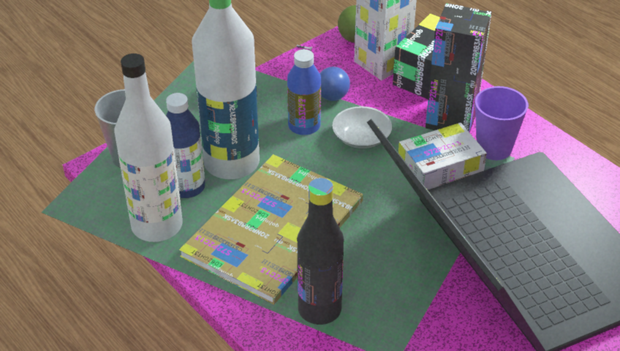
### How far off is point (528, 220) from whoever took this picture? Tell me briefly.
I'd say 1.52 m.

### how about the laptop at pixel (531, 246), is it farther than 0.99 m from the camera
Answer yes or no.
Yes.

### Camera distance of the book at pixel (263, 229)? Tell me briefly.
Roughly 1.50 m from the viewpoint.

